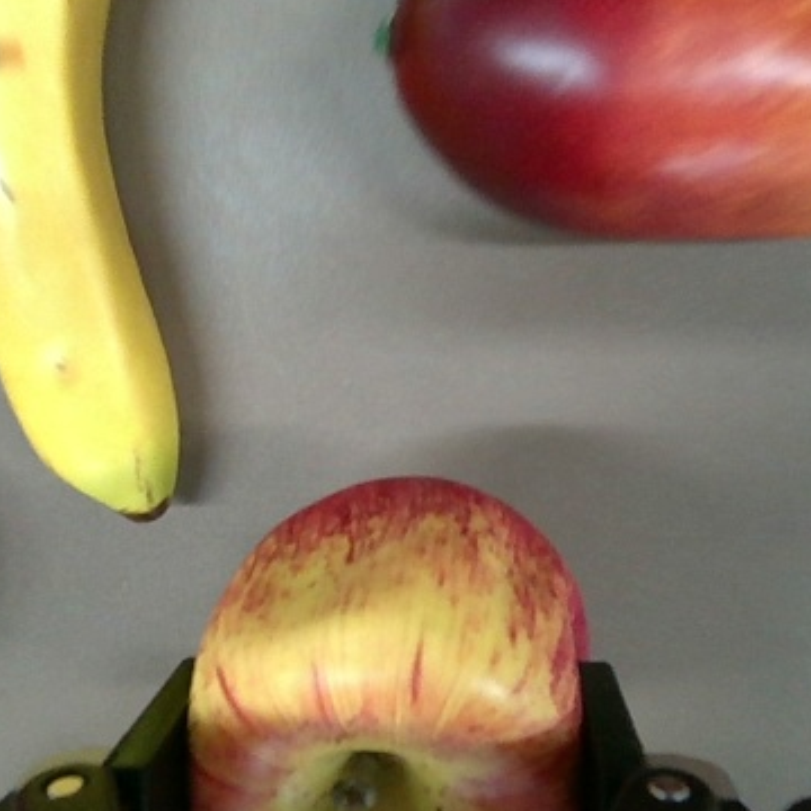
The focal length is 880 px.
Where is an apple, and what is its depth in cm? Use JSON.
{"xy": [388, 699], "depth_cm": 12.1}
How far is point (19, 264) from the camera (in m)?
0.186
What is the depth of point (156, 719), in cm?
13.4
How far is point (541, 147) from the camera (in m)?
0.166
